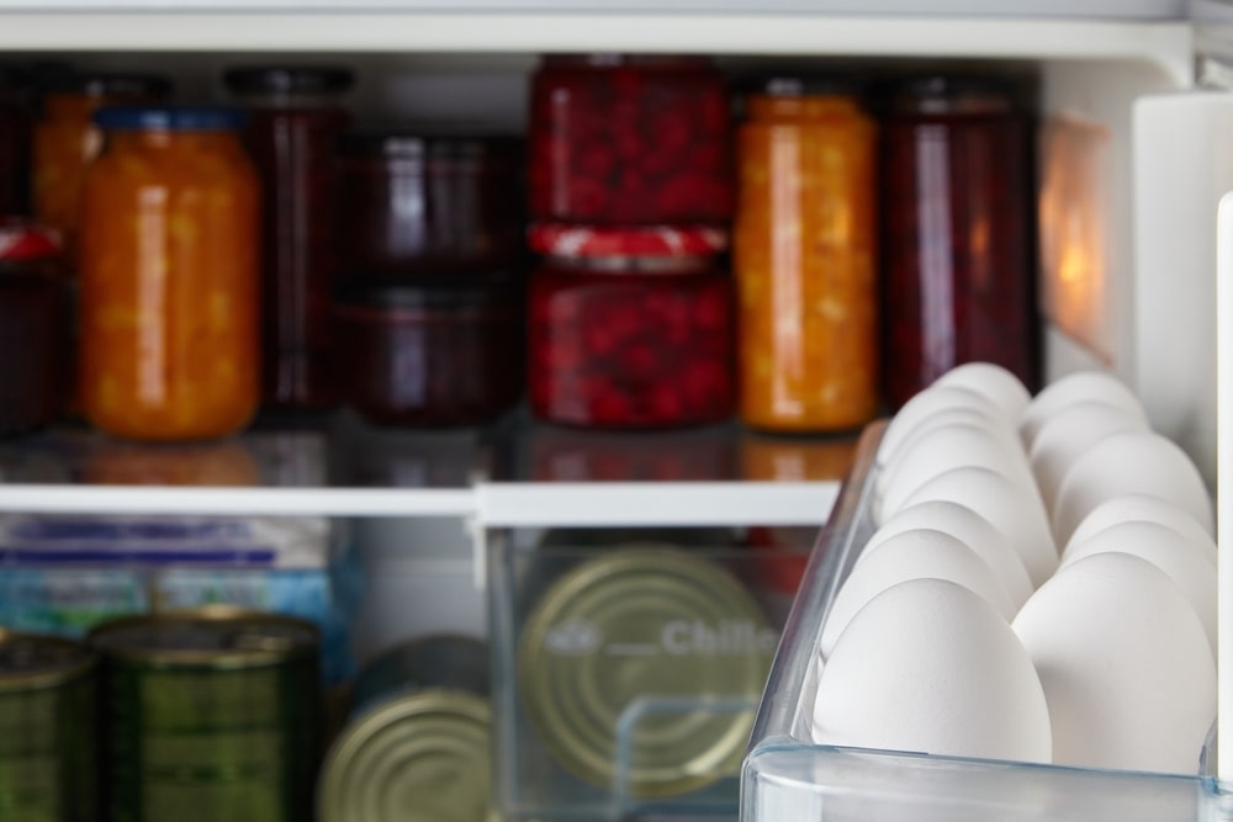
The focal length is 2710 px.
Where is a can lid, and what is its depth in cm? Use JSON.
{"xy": [645, 671], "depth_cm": 104.0}
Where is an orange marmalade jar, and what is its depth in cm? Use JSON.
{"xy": [808, 260], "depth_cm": 107.2}
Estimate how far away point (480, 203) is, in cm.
109.3
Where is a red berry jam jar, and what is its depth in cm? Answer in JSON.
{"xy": [295, 221], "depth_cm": 113.3}
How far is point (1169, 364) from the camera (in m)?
0.844
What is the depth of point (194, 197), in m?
1.072
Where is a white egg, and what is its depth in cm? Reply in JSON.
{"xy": [931, 678], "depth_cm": 60.4}
